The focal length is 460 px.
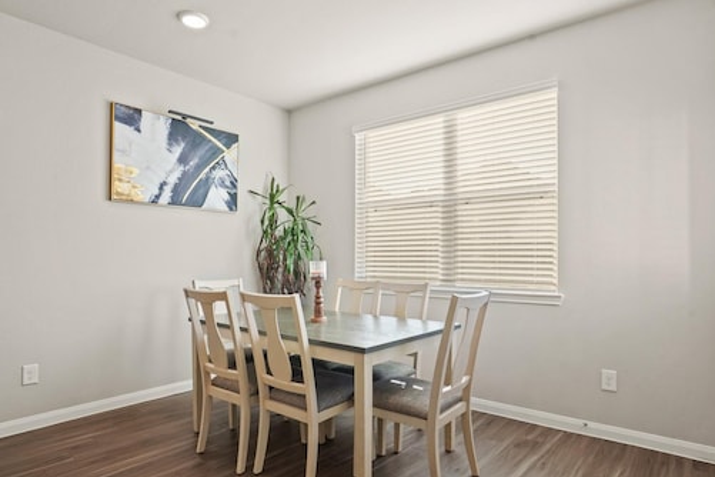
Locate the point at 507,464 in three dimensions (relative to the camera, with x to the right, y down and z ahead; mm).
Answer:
(815, 1231, 2440)

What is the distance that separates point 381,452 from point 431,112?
2.57m

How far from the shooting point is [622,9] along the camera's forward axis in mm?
2859

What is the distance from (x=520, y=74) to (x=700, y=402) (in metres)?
2.33

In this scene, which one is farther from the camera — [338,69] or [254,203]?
[254,203]

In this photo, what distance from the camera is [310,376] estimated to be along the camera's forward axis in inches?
83.2

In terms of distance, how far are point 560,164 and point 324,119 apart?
2.36m

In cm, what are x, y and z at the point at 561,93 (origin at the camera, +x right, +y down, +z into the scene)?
(136, -96, 309)

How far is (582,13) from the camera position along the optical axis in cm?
293

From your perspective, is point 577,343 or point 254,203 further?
point 254,203

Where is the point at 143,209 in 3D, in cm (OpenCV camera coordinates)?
(-169, -23, 370)

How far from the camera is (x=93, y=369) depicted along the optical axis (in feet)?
11.0

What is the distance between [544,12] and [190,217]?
3.08 metres

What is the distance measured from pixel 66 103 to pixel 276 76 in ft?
5.18

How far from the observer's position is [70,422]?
3.16m

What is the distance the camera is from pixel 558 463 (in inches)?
96.6

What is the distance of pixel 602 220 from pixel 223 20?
276 cm

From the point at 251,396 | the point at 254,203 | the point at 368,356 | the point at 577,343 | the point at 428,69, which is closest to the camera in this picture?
the point at 368,356

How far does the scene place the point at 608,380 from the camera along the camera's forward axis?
2.80m

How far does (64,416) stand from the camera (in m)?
3.17

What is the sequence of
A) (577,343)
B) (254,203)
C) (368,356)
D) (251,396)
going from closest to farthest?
(368,356) < (251,396) < (577,343) < (254,203)

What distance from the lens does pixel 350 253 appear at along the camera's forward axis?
14.3 ft
